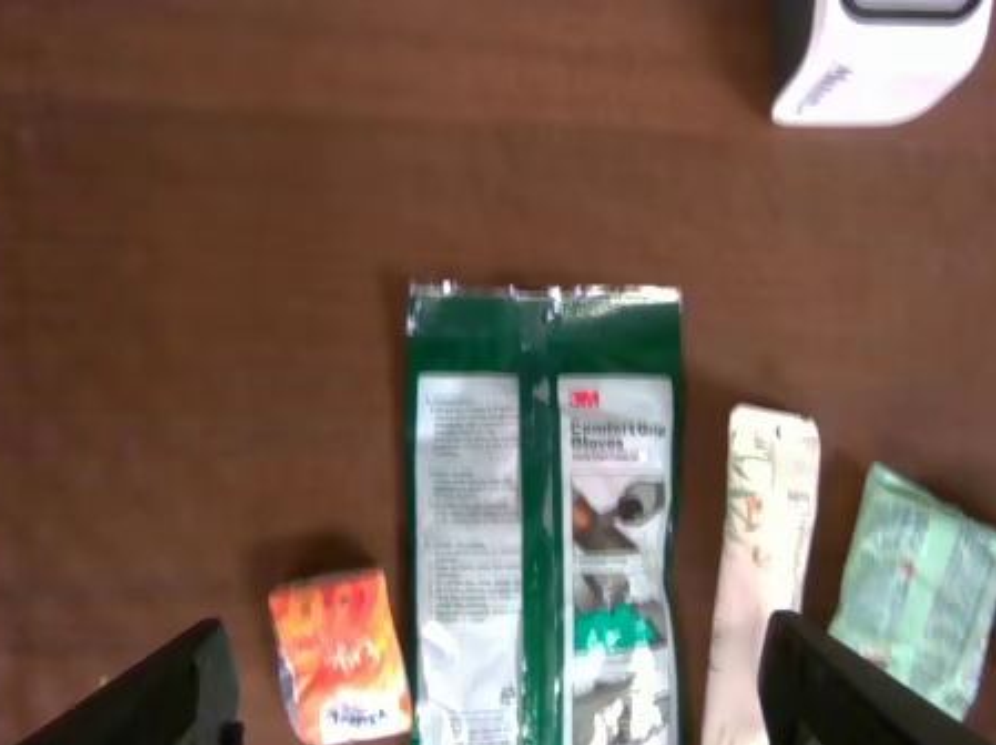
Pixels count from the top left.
Q: Does the width of the small orange packet located at (340, 657) fall short of 2 centimeters? Format: JSON
A: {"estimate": false}
Q: Find the dark green packet located at (542, 366) in the image. Is the small orange packet located at (340, 657) to the right or left of it? Format: JSON
A: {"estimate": "left"}
Q: is the small orange packet located at (340, 657) down or up from the dark green packet located at (542, 366) in the frame
Format: JSON
A: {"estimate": "down"}
